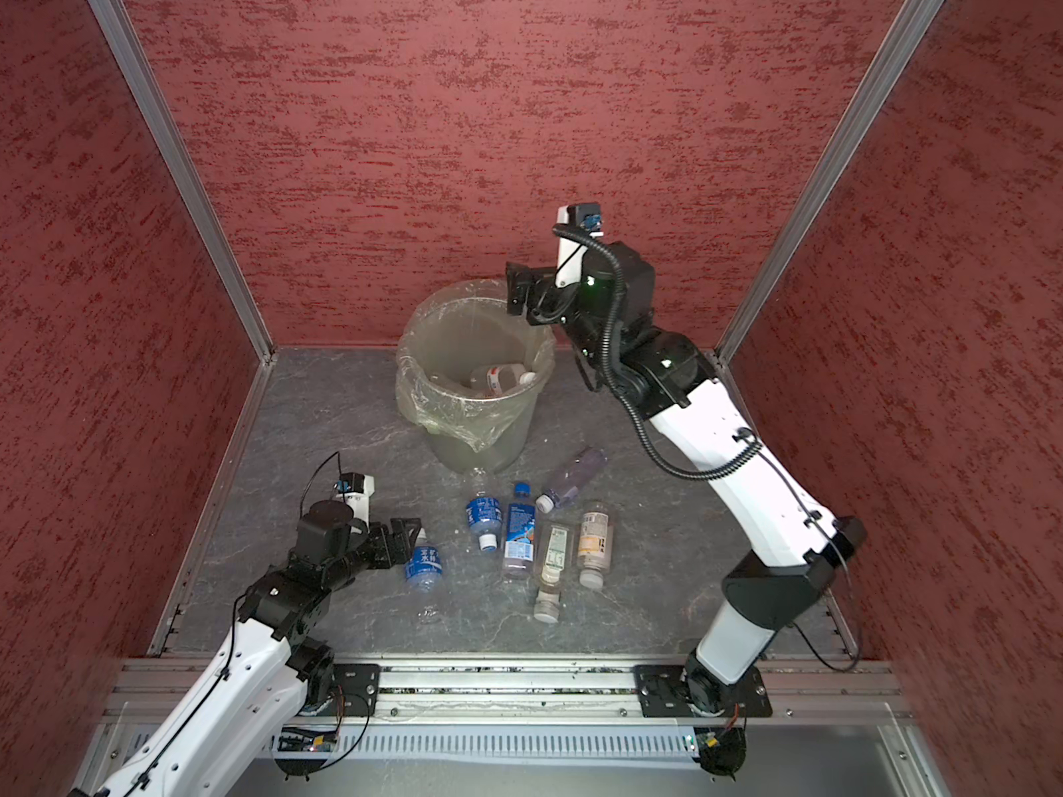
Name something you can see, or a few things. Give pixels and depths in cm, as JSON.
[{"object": "clear purple tinted bottle", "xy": [591, 461], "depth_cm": 101.5}]
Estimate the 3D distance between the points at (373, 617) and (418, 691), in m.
0.14
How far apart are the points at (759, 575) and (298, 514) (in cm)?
51.8
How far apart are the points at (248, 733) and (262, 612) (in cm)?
14.4
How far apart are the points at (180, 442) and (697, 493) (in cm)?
103.2
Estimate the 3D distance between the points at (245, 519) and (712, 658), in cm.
83.4
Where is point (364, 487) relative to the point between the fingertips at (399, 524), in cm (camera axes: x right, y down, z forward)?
-4.3, -7.7, -7.5
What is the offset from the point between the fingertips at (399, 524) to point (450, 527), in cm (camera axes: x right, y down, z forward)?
8.1, 3.7, 12.0
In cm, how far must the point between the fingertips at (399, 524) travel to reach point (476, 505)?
15.5
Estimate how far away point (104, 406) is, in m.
0.73
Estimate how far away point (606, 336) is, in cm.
47.2
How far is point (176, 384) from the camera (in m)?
0.92
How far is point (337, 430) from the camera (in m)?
1.09
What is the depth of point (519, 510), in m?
0.89
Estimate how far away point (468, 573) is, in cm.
88.0
